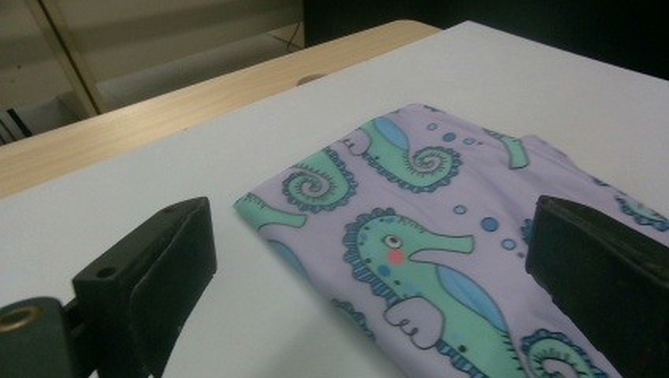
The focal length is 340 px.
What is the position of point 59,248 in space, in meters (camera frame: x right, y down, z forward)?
(-0.139, 0.030, 0.172)

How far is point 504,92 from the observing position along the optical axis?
0.311m

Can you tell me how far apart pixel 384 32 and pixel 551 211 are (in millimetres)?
446

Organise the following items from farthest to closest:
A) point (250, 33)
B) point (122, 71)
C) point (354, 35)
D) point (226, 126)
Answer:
1. point (250, 33)
2. point (122, 71)
3. point (354, 35)
4. point (226, 126)

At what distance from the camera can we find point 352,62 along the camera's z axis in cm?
39.6

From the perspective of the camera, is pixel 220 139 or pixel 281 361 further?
pixel 220 139

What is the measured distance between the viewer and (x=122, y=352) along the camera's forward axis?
6.1cm

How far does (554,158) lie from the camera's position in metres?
0.195

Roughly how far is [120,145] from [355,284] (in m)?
0.230

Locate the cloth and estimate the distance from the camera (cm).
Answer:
(442, 243), 17.0 cm

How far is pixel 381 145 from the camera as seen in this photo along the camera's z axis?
0.226 meters

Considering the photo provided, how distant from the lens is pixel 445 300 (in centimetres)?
14.5

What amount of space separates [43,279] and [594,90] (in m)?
0.437

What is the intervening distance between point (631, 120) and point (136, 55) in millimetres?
1353

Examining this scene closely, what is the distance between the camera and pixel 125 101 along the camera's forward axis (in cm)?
147.7

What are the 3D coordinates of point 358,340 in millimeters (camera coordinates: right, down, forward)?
(11, 65, 145)

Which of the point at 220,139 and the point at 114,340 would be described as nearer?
the point at 114,340

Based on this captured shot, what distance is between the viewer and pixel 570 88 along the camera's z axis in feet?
1.051
